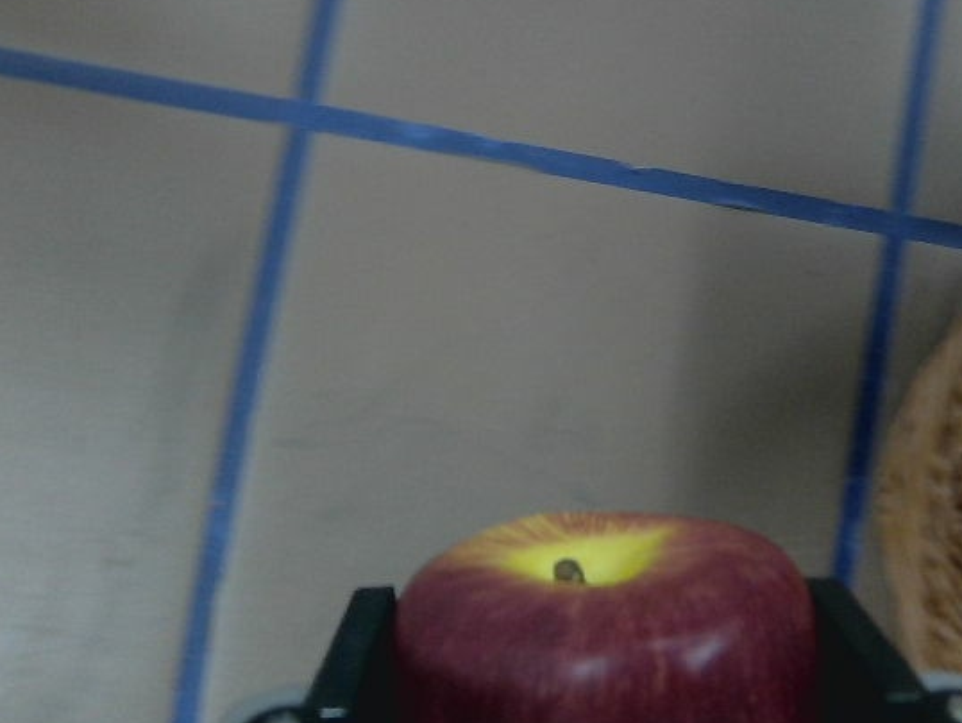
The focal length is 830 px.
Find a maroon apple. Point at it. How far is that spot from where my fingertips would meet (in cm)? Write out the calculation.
Where the fingertips would meet: at (594, 616), depth ≈ 16.0 cm
Maroon apple: at (562, 629), depth ≈ 13.5 cm
Forward = object depth - fingertip depth = 13.5 - 16.0 = -2.5 cm
Right of the fingertips ≈ -0.7 cm
Down from the fingertips ≈ -0.7 cm
Distance = √(forward² + right² + down²) = √((-2.5)² + (-0.7)² + (-0.7)²) = 2.7 cm
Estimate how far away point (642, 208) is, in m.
0.321
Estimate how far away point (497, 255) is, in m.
0.314
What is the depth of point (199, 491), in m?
0.300
